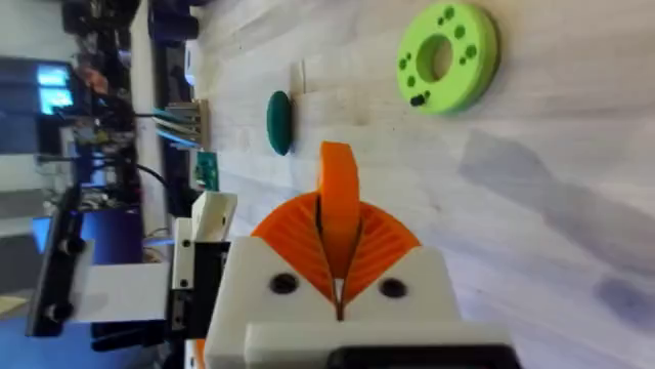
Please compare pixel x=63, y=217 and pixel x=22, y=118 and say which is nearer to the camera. pixel x=63, y=217
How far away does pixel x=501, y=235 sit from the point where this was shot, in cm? 28.6
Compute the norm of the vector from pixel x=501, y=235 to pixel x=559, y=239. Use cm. 4.2
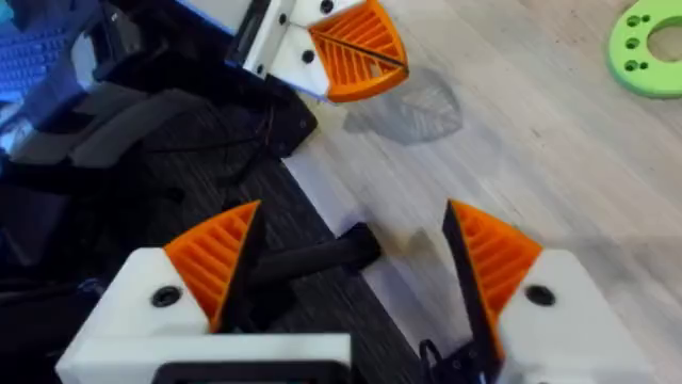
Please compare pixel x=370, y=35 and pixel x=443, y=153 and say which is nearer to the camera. pixel x=370, y=35
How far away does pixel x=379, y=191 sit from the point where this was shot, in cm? 44.6
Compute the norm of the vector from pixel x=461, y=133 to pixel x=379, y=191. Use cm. 10.9
